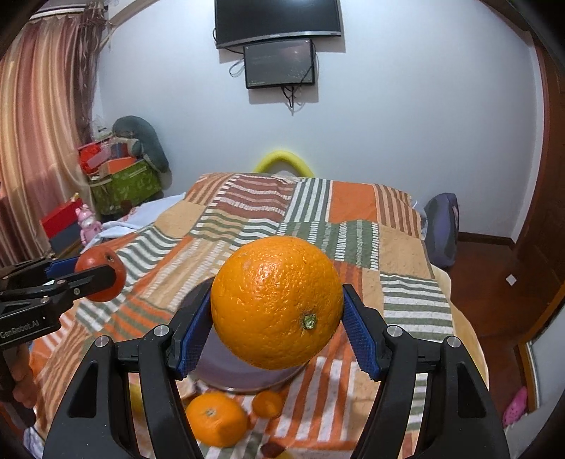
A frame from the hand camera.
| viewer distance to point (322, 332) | 8cm. |
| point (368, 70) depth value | 88cm. |
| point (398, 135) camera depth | 104cm. |
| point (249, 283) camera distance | 8cm. |
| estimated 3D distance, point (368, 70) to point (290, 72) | 44cm. |
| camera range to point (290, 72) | 94cm. |
